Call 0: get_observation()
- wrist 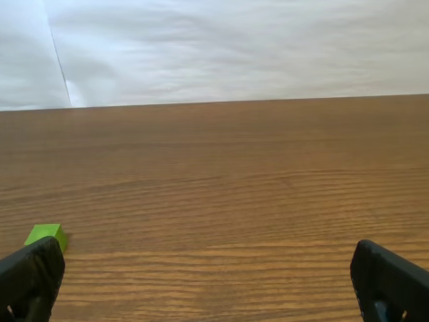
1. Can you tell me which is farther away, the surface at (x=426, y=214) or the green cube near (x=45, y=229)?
That's the surface at (x=426, y=214).
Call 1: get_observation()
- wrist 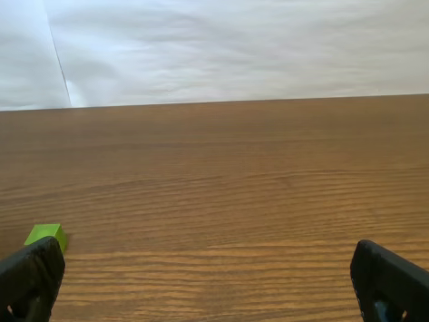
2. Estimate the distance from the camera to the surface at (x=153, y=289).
I'd say 271 mm.
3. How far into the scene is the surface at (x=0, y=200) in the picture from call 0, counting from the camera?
Roughly 375 mm.
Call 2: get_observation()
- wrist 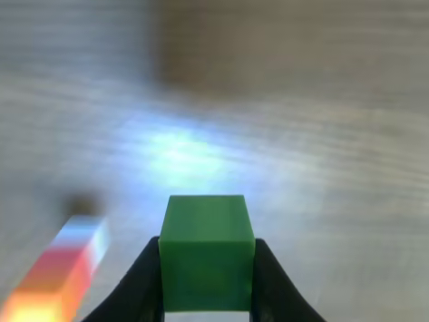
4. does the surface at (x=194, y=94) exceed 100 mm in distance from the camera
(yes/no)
yes
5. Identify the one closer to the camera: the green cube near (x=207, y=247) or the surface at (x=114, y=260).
The green cube near (x=207, y=247) is closest.
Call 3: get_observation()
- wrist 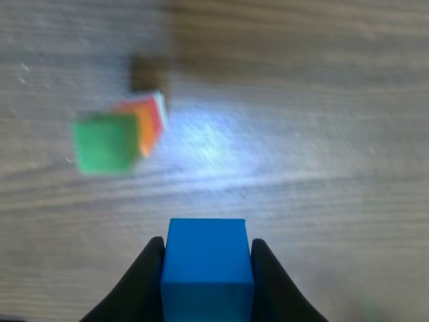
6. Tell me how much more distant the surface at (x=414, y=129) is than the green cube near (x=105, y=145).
105 mm behind.
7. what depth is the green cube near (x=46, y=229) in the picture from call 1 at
Looks like 298 mm.
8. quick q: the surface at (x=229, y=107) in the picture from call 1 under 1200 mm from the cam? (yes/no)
yes
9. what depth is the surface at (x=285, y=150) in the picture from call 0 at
Approximately 472 mm.
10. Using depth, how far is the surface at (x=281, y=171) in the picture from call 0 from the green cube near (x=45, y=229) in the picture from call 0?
approx 301 mm
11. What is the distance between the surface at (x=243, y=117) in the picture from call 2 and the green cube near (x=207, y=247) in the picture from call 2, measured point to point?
Looks like 120 mm.
